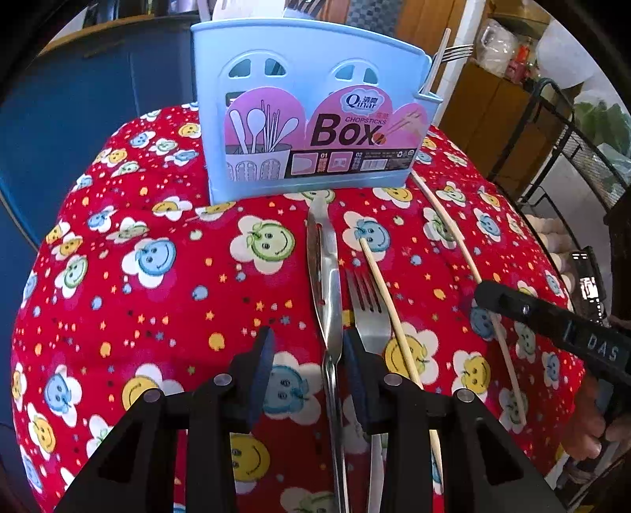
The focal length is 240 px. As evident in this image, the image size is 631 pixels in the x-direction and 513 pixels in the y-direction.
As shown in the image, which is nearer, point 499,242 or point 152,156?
point 499,242

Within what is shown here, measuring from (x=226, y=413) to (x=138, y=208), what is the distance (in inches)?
7.68

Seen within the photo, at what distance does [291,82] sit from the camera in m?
0.108

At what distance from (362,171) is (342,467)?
0.203 meters

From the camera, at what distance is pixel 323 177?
0.586 feet

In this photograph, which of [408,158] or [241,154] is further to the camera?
[408,158]

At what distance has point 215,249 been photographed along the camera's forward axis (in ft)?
0.458

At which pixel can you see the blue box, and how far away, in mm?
(312, 115), 129 mm

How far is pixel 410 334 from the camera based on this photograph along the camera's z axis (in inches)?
5.27

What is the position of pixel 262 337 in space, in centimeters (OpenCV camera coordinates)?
(-2.1, 3.0, 10.5)

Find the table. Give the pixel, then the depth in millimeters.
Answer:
(118, 276), 119 millimeters

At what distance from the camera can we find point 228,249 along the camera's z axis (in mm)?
141

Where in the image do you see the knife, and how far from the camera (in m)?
(329, 300), 0.130 m

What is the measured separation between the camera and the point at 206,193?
191mm

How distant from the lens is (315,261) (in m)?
0.143

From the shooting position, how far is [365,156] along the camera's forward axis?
17.4cm

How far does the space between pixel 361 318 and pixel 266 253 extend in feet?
0.221

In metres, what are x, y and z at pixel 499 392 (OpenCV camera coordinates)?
(0.130, 0.084, 0.115)

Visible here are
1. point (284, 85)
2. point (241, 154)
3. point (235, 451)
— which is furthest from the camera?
point (241, 154)

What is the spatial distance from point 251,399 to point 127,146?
34.6cm
